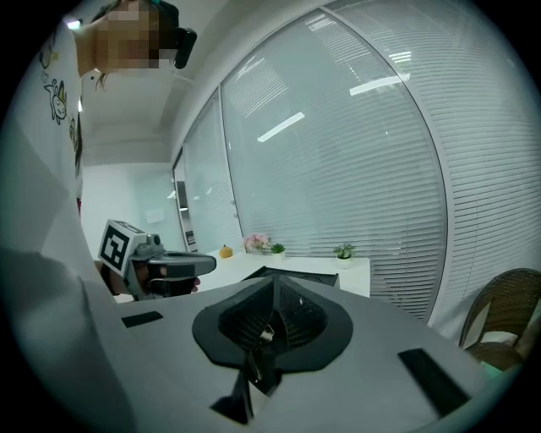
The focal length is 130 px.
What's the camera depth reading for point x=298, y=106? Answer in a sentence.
The estimated depth of point x=298, y=106 from the camera is 49 cm.

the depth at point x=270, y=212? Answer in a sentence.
Looking through the camera, point x=270, y=212 is about 69 cm away.

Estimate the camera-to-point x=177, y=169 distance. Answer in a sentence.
The distance between the lens and point x=177, y=169 is 216 cm.

